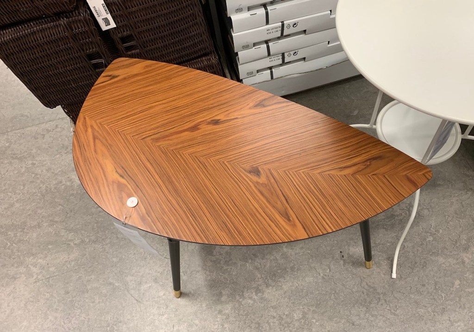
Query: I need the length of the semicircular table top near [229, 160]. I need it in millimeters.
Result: 920 mm
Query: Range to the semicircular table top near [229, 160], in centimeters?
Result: 123.9 cm
